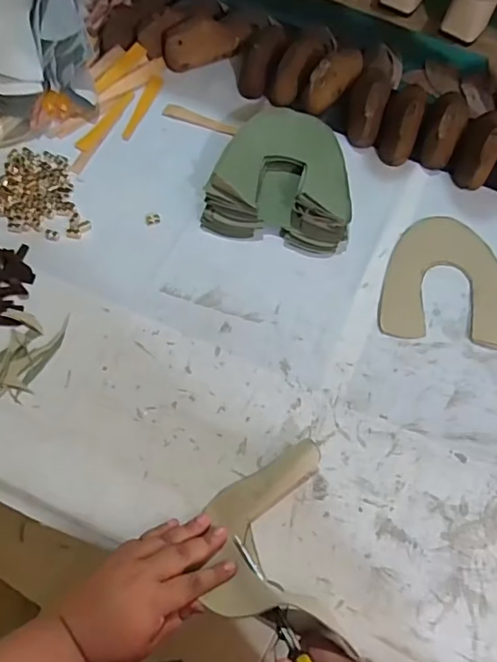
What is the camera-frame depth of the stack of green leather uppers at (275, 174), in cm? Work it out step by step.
Edge pixels: (204, 188), (350, 188)
Actual size across the view: about 17.8 cm
Size in pixels = 350 - 204 = 146 px
Focal length: about 530 px
Depth = focal length * actual size / size in pixels = 530 * 17.8 / 146 = 64.6 cm
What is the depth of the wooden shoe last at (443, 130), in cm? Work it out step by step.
Edge pixels: (458, 92), (426, 168)
Actual size across the view: about 10.8 cm
Size in pixels = sqrt((458 - 426)^2 + (168 - 92)^2) = 82 px
Depth = focal length * actual size / size in pixels = 530 * 10.8 / 82 = 69.8 cm
